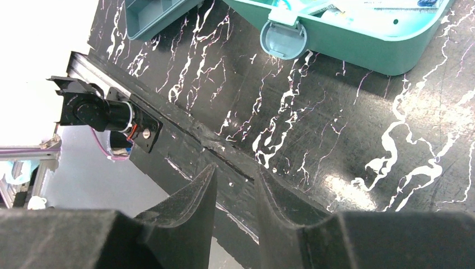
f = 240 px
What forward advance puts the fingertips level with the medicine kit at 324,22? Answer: 11.0 cm along the approach axis.
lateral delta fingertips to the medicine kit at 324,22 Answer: About 7.1 cm to the right, I think.
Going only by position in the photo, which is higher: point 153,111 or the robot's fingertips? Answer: In the photo, point 153,111 appears higher than the robot's fingertips.
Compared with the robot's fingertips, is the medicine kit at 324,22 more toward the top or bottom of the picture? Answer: The medicine kit at 324,22 is nearer the top of the picture than the robot's fingertips.
